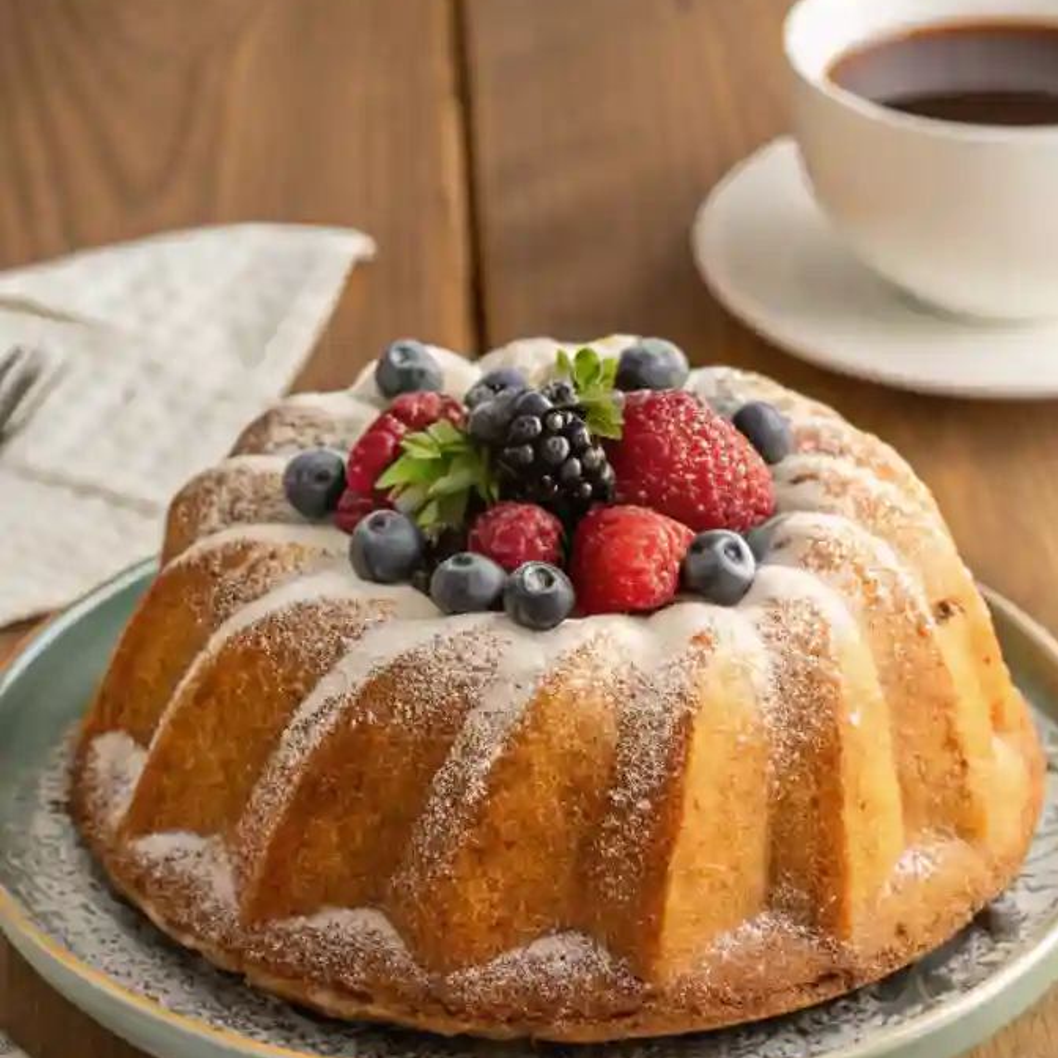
> Looking at the picture, what's the actual width of the raspberry at pixel (688, 465) in inches? Roughly is fine.
1
> Looking at the picture, what's the actual width of the bundt cake in inches? Roughly is fine.
7
> Which is the closer of the two, the white coffee cup or the raspberry at pixel (688, 465)?
raspberry
> How far is the bundt cake from me, looking through this camera in inches? Roughly is fine.
29
